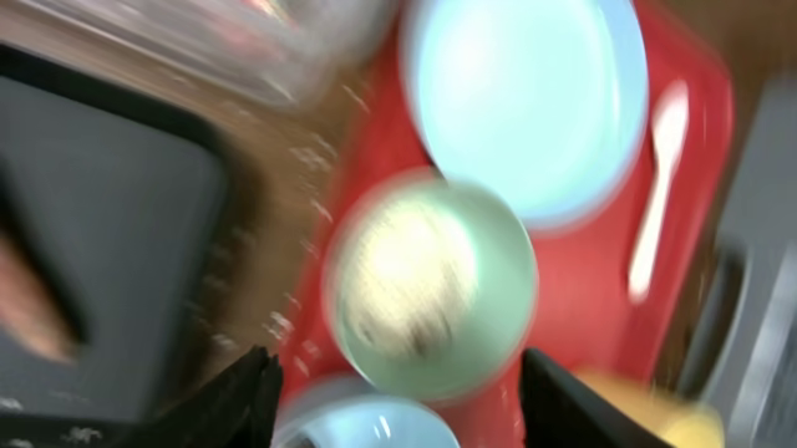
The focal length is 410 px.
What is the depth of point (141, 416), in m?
0.205
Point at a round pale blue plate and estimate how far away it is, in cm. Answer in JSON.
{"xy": [527, 67], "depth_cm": 26.9}
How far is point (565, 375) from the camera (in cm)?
7.6
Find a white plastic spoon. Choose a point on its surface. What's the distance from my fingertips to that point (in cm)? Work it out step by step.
Where the fingertips would meet: pixel (395, 368), depth ≈ 9.5 cm
White plastic spoon: pixel (670, 113), depth ≈ 31.7 cm
Ahead = object depth − fingertip depth = 31.7 − 9.5 = 22.2 cm
Right of the fingertips ≈ 21.6 cm
Down from the fingertips ≈ -12.2 cm
Straight-line distance = √(ahead² + right² + down²) = √(22.2² + 21.6² + (-12.2)²) = 33.3 cm
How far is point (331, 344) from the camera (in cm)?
24.1
